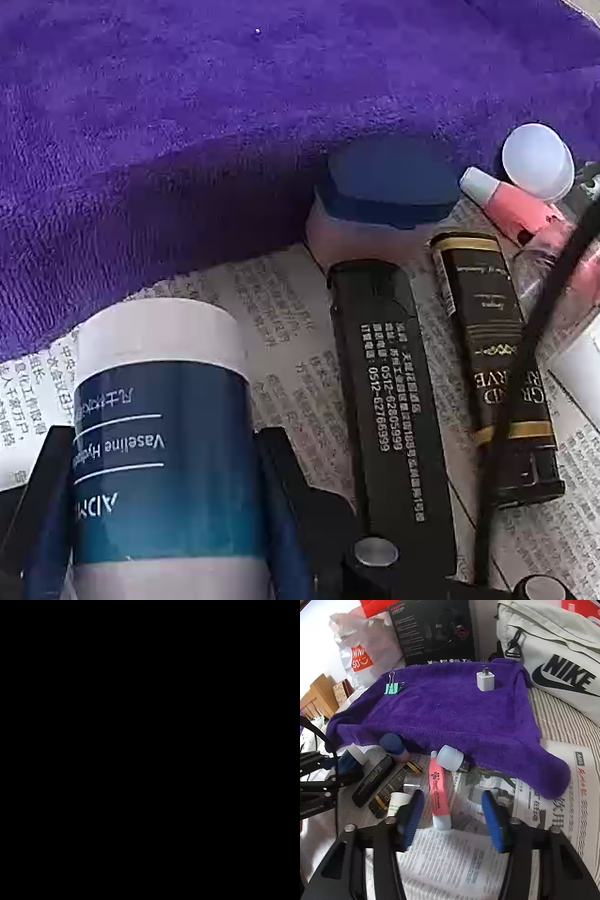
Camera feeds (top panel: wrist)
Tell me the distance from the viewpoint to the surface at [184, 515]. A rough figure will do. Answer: 9 centimetres
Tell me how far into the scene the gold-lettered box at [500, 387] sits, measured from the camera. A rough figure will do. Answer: 14 centimetres
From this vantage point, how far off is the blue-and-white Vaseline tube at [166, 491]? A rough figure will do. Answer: 9 centimetres
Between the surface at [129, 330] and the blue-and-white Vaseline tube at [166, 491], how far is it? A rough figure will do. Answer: 3 centimetres
